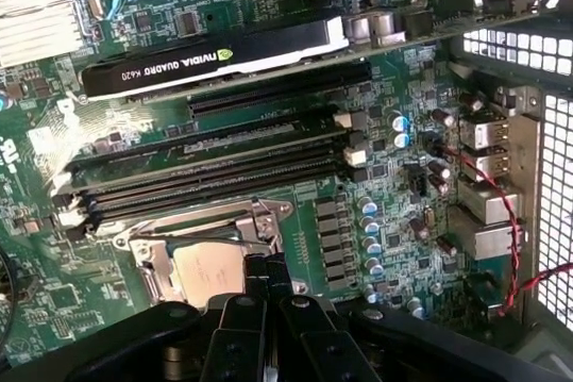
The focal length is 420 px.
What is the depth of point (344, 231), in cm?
23.9
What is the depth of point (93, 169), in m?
0.206
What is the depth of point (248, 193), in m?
0.225
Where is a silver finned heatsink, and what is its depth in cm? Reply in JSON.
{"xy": [18, 2], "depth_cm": 18.4}
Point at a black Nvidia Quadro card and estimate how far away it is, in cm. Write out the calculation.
Position in the image: (219, 56)
Edges: (83, 84), (343, 32)
Span in pixels = sqrt((343 - 83)^2 + (84 - 32)^2) = 265 px
Real span ≈ 8.8 cm
Distance from the camera = focal length * real span / span in pixels = 420 * 8.8 / 265 = 13.9 cm
